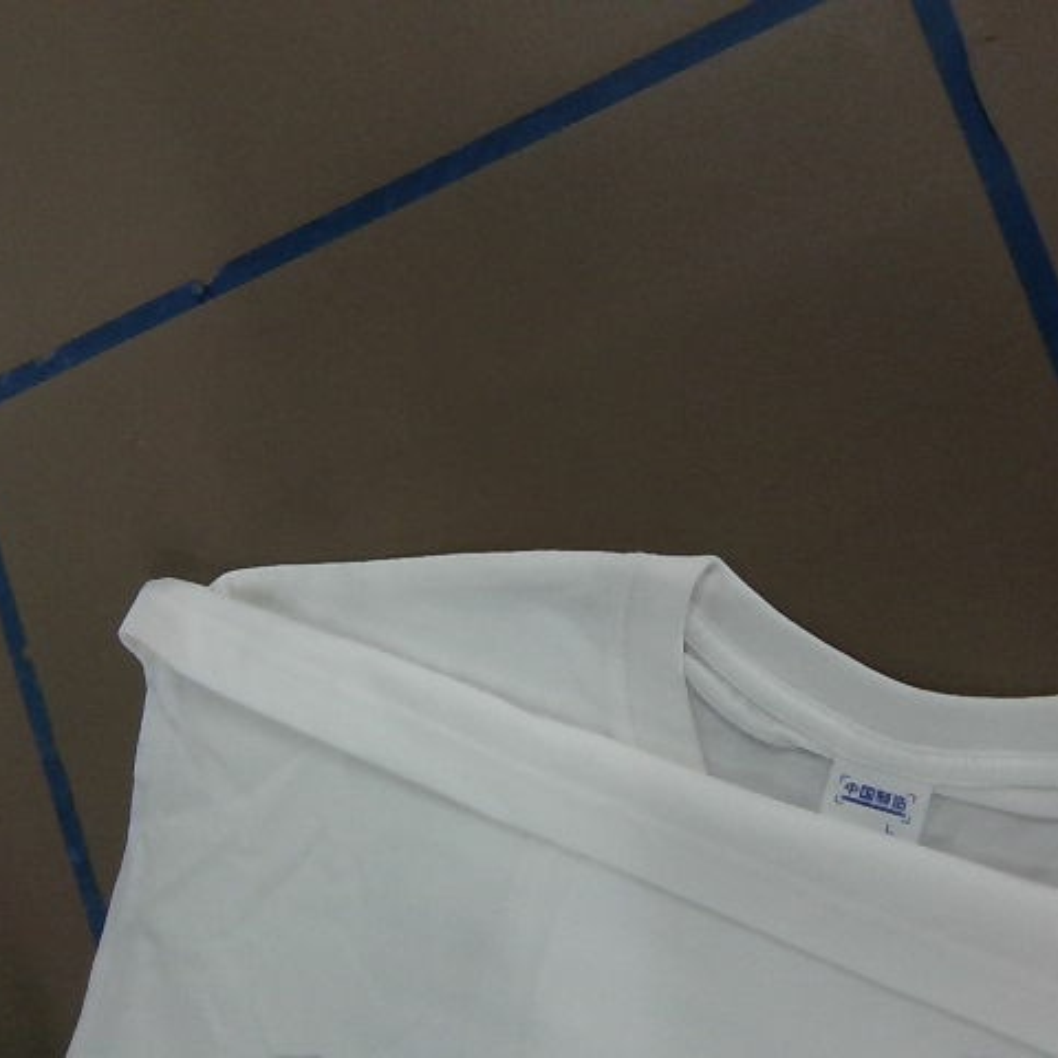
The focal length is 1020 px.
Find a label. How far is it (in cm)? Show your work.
Pixel: (884, 803)
Opposite edges: (828, 784), (925, 815)
Span in pixels = √((925 - 828)² + (815 - 784)²) = 102 px
Actual span ≈ 3.0 cm
Distance from the camera = focal length · actual span / span in pixels = 1020 · 3.0 / 102 = 30.0 cm
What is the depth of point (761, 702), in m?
0.324
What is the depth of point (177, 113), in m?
0.379
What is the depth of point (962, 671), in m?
0.311
